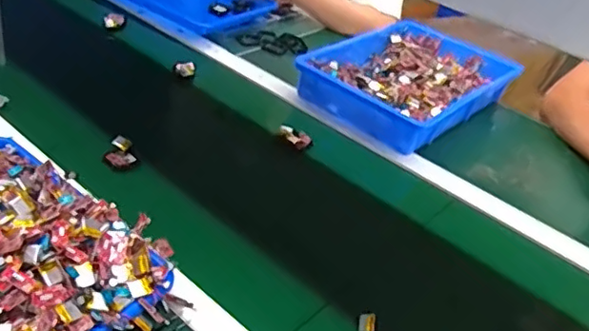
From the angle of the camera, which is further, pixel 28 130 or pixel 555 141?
pixel 555 141

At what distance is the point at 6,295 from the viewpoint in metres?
0.461

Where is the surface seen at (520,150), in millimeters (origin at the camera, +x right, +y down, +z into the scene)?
(347, -21, 957)

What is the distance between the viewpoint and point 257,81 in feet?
3.262

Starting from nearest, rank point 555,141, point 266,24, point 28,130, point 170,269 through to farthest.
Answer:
point 170,269, point 28,130, point 555,141, point 266,24

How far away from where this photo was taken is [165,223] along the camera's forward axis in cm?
85.2

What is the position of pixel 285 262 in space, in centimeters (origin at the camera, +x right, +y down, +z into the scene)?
(-1.6, 15.9, 94.6)

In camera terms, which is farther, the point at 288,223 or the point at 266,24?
the point at 266,24

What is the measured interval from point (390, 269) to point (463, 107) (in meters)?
0.286

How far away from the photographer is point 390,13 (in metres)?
1.220

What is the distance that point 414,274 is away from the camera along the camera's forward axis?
2.730ft

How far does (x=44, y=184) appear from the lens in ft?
1.867

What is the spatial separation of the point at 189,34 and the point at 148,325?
0.664m

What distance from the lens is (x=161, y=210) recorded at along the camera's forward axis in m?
0.858

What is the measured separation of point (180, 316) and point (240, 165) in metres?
1.232

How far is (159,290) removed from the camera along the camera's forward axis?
1.759 feet

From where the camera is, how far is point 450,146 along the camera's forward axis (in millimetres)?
914

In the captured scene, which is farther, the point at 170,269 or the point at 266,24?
the point at 266,24

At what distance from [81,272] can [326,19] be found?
841mm

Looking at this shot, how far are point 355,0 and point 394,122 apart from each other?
0.438 metres

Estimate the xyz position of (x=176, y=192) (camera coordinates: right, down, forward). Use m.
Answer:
(-0.179, 0.041, 0.859)

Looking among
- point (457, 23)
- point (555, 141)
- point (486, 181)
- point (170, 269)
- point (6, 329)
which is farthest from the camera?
point (457, 23)

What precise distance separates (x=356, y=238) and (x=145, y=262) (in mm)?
371
